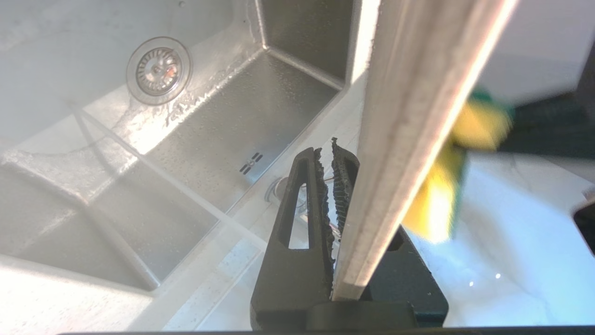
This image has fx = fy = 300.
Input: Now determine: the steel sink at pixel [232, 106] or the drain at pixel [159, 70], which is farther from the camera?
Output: steel sink
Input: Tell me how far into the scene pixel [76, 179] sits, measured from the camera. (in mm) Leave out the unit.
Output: 473
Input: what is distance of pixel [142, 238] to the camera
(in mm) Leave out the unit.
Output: 482
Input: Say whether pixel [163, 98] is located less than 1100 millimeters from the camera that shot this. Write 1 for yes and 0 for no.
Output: 1
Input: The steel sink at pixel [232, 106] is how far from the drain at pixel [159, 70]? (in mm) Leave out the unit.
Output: 151
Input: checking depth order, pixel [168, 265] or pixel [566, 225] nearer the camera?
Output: pixel [168, 265]
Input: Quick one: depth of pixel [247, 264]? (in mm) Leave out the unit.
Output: 555
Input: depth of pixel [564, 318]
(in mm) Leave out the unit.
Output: 494
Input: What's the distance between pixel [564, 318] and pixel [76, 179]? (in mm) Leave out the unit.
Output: 833
